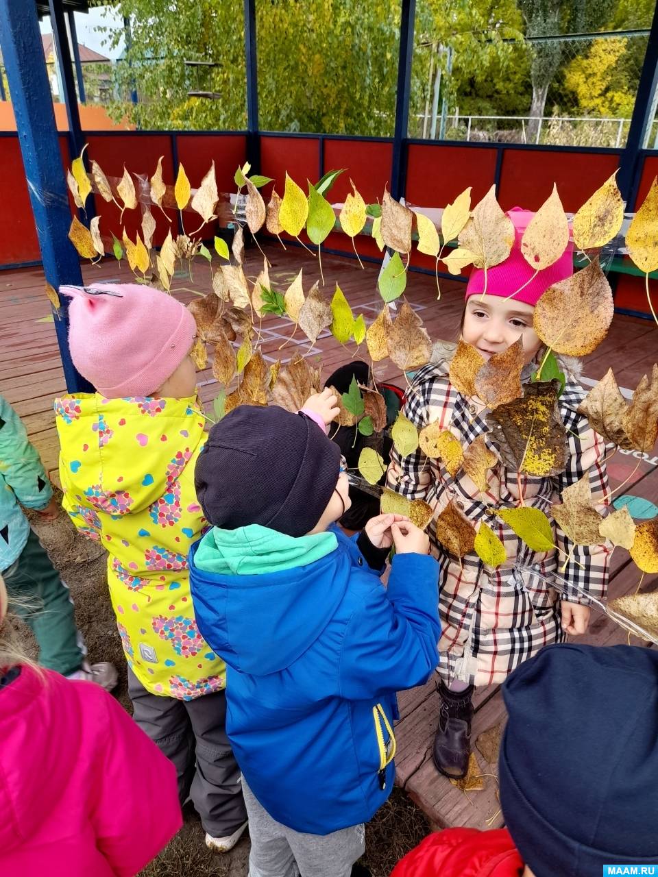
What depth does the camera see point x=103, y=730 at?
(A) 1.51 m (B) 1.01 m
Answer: (B) 1.01 m
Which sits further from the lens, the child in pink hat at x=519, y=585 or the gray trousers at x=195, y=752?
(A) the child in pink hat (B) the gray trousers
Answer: (B) the gray trousers
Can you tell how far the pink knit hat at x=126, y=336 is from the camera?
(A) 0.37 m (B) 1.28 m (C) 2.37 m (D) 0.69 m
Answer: (B) 1.28 m
